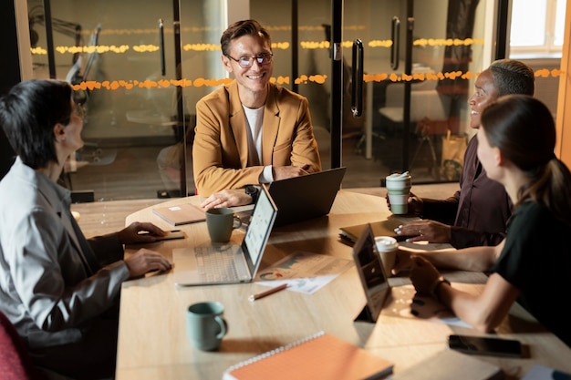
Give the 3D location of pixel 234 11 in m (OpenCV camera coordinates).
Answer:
(-0.32, -1.12, 4.36)

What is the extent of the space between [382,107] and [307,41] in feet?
2.77

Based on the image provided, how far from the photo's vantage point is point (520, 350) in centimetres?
141

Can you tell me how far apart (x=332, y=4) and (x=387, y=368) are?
3730 mm

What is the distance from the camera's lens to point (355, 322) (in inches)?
61.7

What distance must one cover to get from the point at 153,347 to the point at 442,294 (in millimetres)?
675

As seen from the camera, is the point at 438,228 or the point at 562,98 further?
the point at 562,98

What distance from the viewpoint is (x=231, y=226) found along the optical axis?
2154 millimetres

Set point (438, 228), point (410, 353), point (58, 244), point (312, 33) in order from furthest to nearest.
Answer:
point (312, 33), point (438, 228), point (58, 244), point (410, 353)

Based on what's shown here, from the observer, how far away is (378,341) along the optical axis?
147cm

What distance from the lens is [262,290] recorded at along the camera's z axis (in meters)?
1.75

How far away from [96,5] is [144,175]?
4.05 feet

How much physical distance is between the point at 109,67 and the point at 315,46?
56.5 inches

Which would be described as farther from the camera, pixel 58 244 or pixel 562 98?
pixel 562 98

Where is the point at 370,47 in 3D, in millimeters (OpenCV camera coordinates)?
(627, -1046, 5105)

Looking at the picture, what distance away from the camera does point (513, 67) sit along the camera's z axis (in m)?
2.44

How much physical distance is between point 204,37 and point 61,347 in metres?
3.20

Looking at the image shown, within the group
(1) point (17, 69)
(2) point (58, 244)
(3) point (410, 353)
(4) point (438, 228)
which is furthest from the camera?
(1) point (17, 69)

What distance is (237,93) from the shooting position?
3.00m

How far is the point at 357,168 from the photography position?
220 inches

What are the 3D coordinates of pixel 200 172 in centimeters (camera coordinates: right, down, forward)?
(-35, -7, 284)

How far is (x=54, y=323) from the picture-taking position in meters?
1.69
